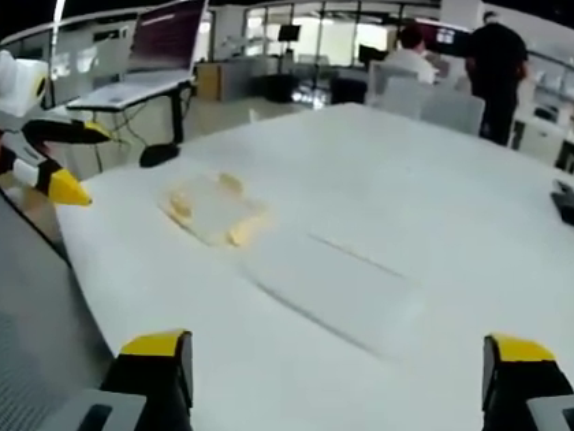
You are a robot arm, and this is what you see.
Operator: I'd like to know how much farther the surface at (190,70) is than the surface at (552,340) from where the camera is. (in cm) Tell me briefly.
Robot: Something like 47.1 cm.
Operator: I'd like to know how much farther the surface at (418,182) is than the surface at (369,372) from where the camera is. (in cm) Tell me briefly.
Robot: Something like 30.8 cm.
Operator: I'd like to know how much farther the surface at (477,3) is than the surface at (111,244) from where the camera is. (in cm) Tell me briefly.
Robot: Something like 332.2 cm.
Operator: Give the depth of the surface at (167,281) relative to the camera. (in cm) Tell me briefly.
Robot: About 30.2 cm.
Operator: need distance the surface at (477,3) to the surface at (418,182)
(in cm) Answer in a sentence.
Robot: My estimate is 626.4 cm.
